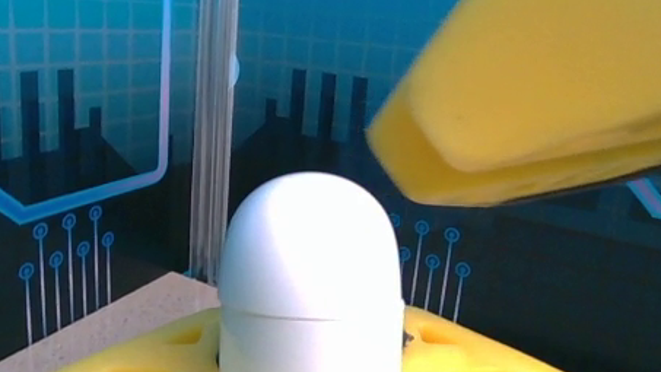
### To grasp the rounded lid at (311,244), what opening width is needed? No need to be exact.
Something like 2 centimeters.

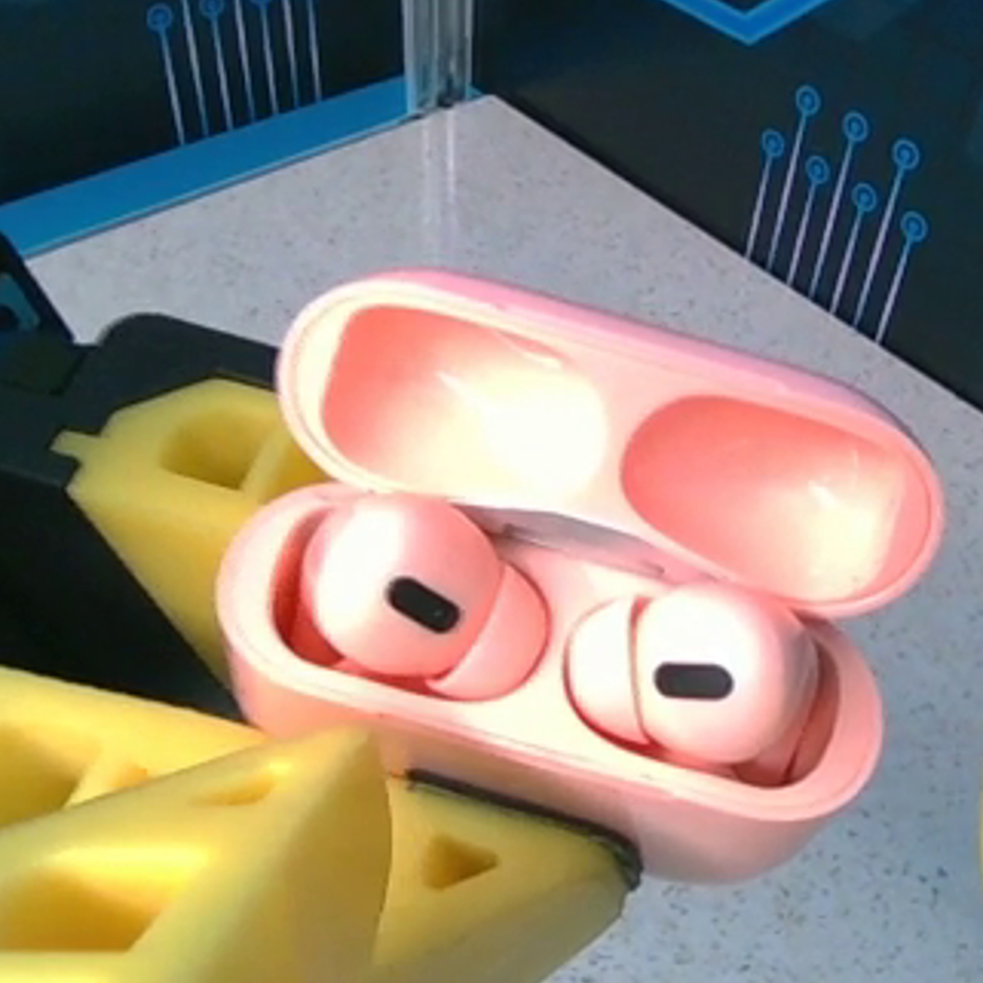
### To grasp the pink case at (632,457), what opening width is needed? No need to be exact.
Something like 6 centimeters.

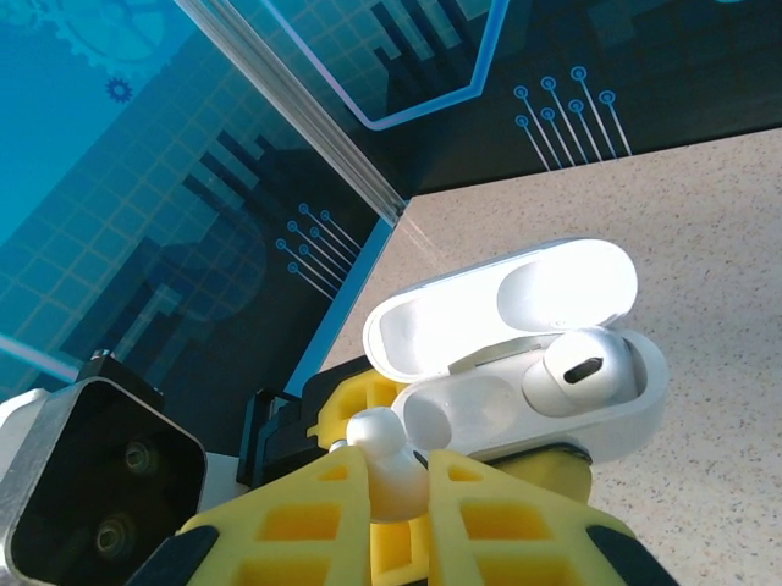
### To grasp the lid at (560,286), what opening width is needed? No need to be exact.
Something like 2 centimeters.

